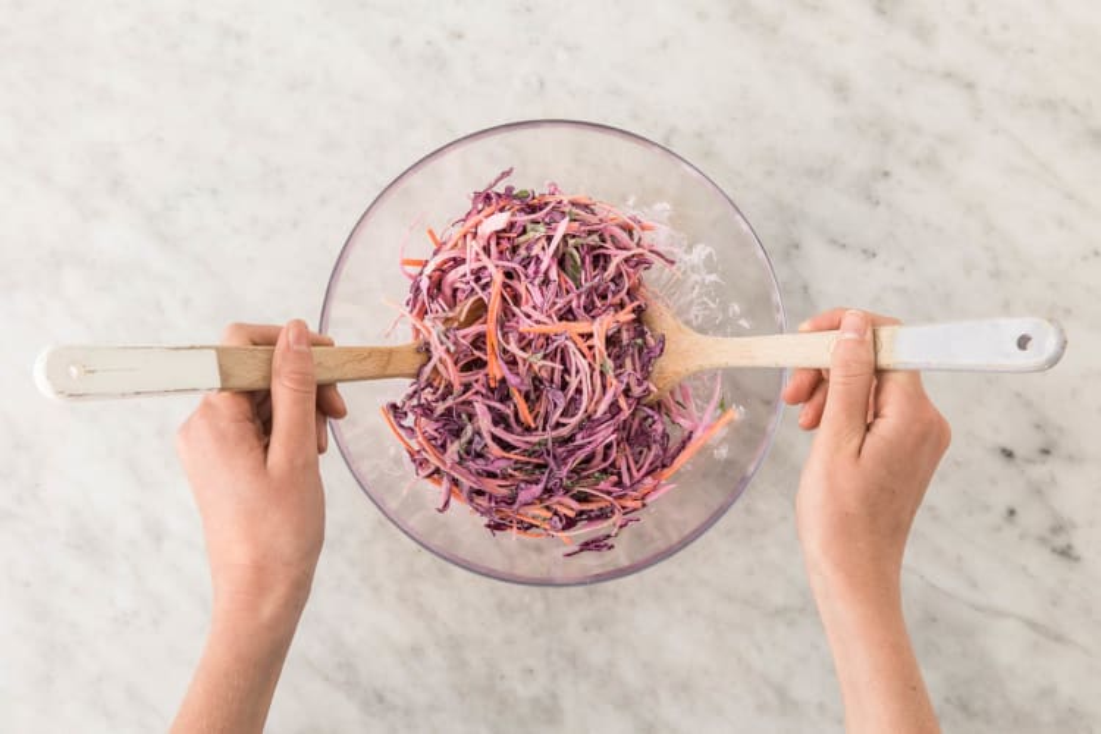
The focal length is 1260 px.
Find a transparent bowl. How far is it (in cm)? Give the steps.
Position in the image: (705, 306)
Opposite edges: (520, 125), (595, 579)
Apparent size = √((595 − 520)² + (579 − 125)²) = 460 px
Physical size ≈ 26.5 cm
Distance from the camera = focal length × physical size ÷ apparent size = 1260 × 26.5 ÷ 460 = 72.6 cm
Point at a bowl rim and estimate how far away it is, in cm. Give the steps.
Position in the image: (693, 532)
Opposite edges: (495, 126), (627, 576)
Apparent size = √((627 − 495)² + (576 − 126)²) = 469 px
Physical size ≈ 26.0 cm
Distance from the camera = focal length × physical size ÷ apparent size = 1260 × 26.0 ÷ 469 = 69.9 cm
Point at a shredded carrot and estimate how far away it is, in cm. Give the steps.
Position in the image: (493, 331)
Opposite edges: (491, 386), (496, 270)
Apparent size = √((496 − 491)² + (386 − 270)²) = 116 px
Physical size ≈ 6.1 cm
Distance from the camera = focal length × physical size ÷ apparent size = 1260 × 6.1 ÷ 116 = 66.3 cm
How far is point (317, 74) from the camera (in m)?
0.810
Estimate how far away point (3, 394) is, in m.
0.823
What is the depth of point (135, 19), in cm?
82.0
